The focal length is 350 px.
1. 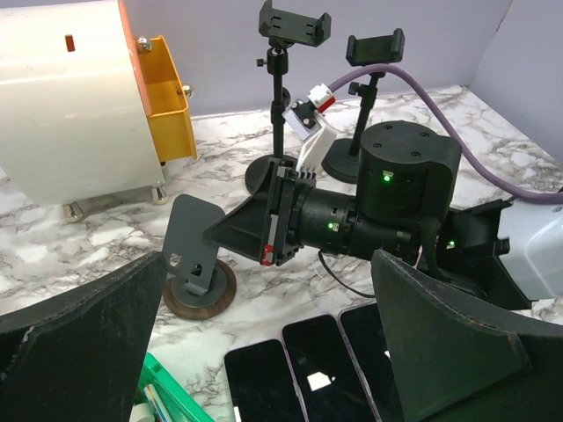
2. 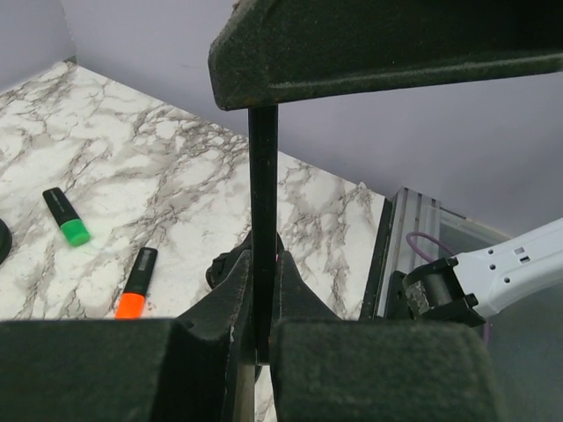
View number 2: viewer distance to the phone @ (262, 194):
101 mm.
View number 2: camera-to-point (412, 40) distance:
76 mm.
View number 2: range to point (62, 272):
432 mm.
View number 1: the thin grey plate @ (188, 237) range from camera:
369 mm.
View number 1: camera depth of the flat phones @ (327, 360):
394 mm.
